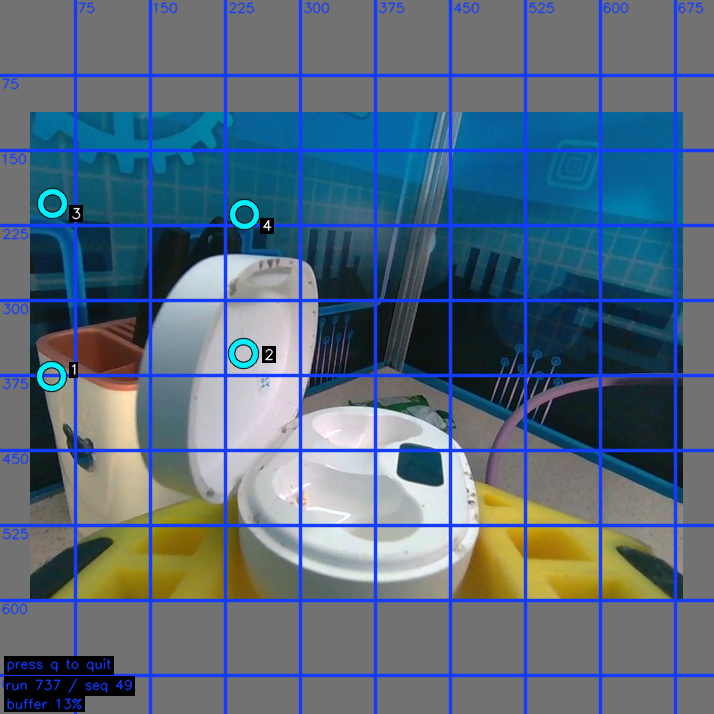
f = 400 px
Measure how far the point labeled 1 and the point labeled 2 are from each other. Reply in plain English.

~34.2 centimeters

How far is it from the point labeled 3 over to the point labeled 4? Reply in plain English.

I'd say 22.2 centimeters.

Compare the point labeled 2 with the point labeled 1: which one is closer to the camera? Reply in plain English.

the point labeled 2

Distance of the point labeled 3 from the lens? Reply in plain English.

I'd estimate 38.0 centimeters.

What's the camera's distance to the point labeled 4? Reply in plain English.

54.7 centimeters, roughly.

